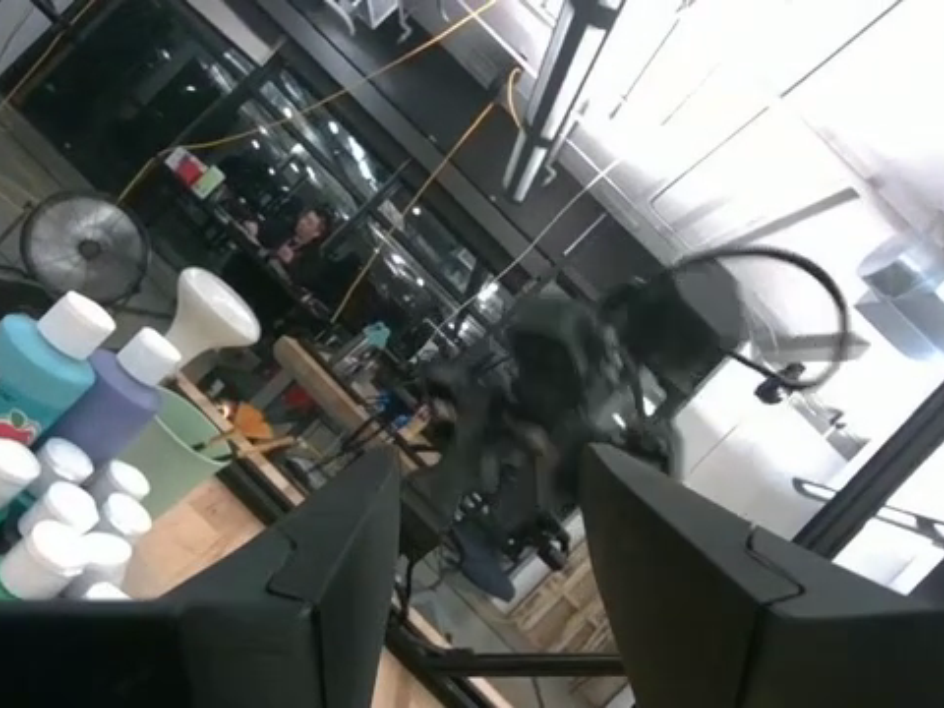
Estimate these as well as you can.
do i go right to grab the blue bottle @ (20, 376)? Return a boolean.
False

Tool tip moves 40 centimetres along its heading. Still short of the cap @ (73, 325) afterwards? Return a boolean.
False

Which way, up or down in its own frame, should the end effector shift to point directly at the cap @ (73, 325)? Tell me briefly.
Shift down.

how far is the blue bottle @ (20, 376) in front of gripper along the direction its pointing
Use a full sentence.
The fingertips would draw even with the blue bottle @ (20, 376) after a forward move of 17.1 centimetres.

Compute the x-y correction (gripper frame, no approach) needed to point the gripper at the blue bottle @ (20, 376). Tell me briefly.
It's 20.4 centimetres left and 5.0 centimetres down.

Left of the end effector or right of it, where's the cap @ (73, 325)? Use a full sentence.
Aligning the TCP with the cap @ (73, 325) requires a shift to the left.

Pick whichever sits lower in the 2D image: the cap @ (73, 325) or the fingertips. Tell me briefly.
In the 2D image, the fingertips appear lower than the cap @ (73, 325).

